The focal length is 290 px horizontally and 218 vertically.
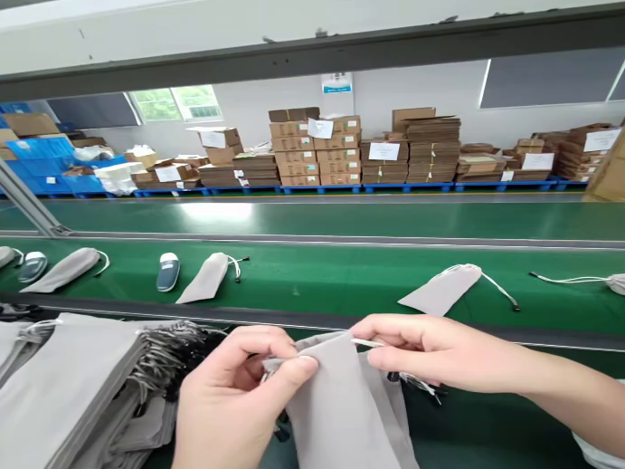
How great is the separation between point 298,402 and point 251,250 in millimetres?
596

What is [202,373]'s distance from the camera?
17.9 centimetres

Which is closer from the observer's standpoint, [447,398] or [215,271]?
[447,398]

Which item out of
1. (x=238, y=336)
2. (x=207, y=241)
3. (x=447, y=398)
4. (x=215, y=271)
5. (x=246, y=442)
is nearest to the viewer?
(x=246, y=442)

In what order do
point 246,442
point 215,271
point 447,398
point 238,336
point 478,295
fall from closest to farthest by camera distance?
point 246,442 < point 238,336 < point 447,398 < point 478,295 < point 215,271

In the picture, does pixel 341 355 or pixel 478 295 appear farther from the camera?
pixel 478 295

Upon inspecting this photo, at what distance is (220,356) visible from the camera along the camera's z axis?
0.182m

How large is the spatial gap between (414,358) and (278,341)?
0.319 ft

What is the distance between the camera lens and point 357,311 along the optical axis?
47.5cm

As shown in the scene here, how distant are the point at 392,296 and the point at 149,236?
83.5 centimetres

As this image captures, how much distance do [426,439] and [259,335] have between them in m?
0.287

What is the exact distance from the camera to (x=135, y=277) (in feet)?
2.267

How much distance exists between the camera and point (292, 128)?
3202 mm

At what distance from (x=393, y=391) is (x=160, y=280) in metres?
0.537

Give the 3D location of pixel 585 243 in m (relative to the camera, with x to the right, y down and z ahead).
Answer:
(0.618, 0.027, 0.601)

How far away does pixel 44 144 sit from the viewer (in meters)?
4.373

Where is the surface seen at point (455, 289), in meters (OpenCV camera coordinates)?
(0.244, 0.125, 0.460)

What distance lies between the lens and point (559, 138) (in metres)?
3.446

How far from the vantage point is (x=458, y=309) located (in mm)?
460

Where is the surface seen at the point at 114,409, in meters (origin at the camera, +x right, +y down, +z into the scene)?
(-0.199, 0.234, 0.279)

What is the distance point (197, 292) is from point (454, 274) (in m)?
0.484

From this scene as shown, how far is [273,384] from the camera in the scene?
0.170 metres
